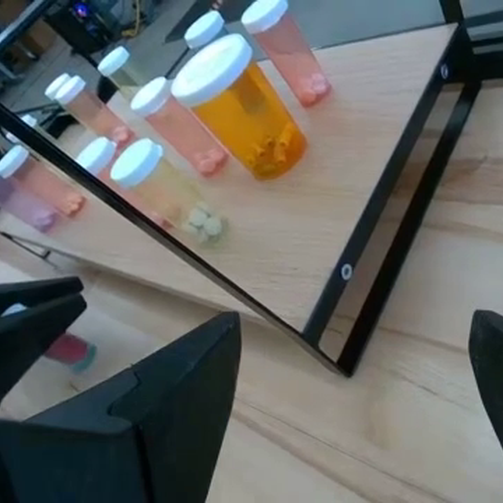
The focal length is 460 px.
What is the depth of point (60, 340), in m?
0.33
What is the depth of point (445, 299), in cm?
21.6
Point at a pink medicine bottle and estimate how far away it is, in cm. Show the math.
Location: (268, 21)
Opposite edges: (272, 62), (303, 39)
Span in the image = sqrt((303 - 272)^2 + (62 - 39)^2) = 39 px
True span: about 2.0 cm
Depth = focal length * true span / span in the image = 460 * 2.0 / 39 = 23.6 cm
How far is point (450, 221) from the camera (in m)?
0.24
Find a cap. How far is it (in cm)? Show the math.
Location: (215, 67)
Opposite edges: (177, 100), (246, 41)
Span in the image = sqrt((246 - 177)^2 + (100 - 41)^2) = 91 px
True span: about 3.9 cm
Depth = focal length * true span / span in the image = 460 * 3.9 / 91 = 19.7 cm
